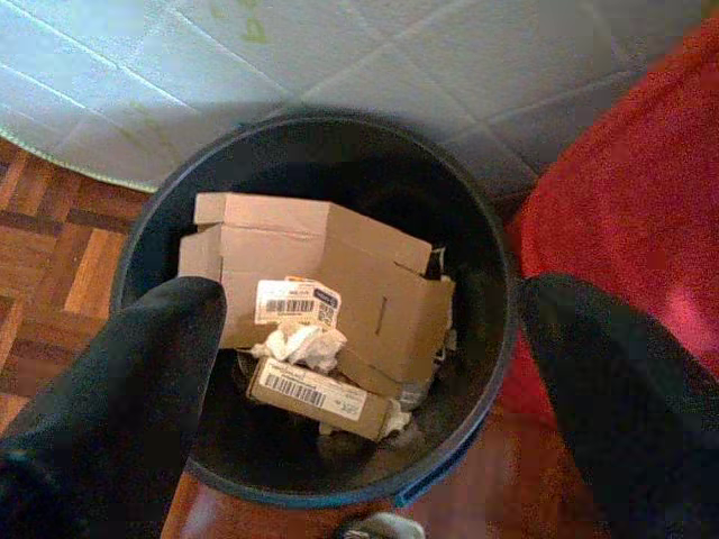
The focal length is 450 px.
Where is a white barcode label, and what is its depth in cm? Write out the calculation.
Pixel: (343, 399)
Edge pixels: (263, 370), (362, 406)
Size in the image = √((362 − 263)² + (406 − 370)²) = 105 px
True size ≈ 9.9 cm
Depth = focal length × true size / size in the image = 450 × 9.9 / 105 = 42.4 cm
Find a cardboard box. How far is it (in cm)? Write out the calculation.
Pixel: (285, 386)
Edge pixels: (254, 375), (386, 421)
Size in the image = √((386 − 254)² + (421 − 375)²) = 140 px
True size ≈ 13.2 cm
Depth = focal length × true size / size in the image = 450 × 13.2 / 140 = 42.4 cm
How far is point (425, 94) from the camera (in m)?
0.34
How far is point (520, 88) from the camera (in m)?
0.31
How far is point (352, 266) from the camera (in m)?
0.43
